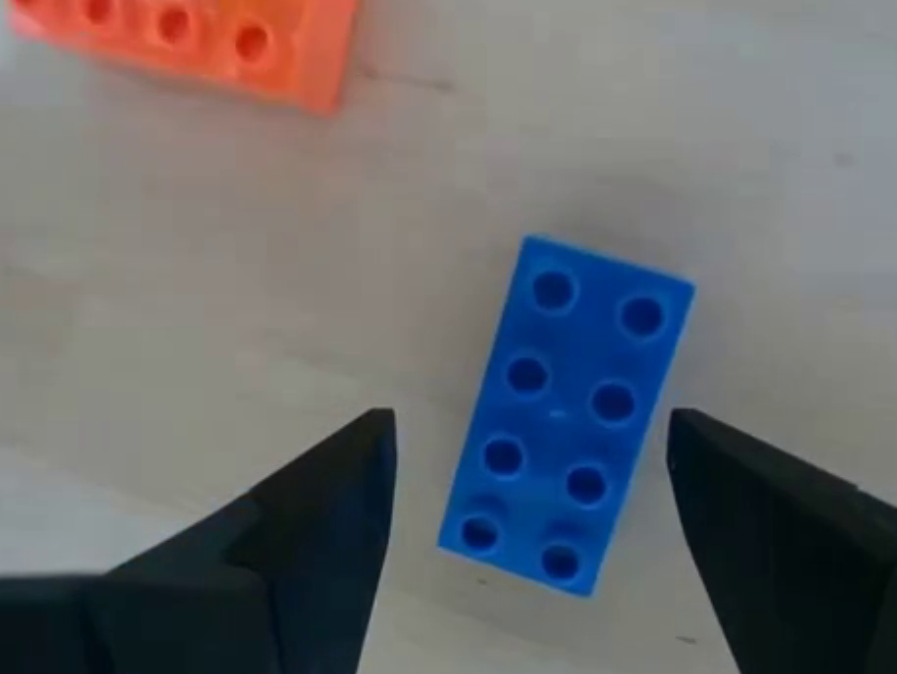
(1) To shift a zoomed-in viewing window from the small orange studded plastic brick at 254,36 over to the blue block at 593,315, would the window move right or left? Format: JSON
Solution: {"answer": "right"}
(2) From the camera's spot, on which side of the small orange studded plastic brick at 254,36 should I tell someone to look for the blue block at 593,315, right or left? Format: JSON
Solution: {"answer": "right"}
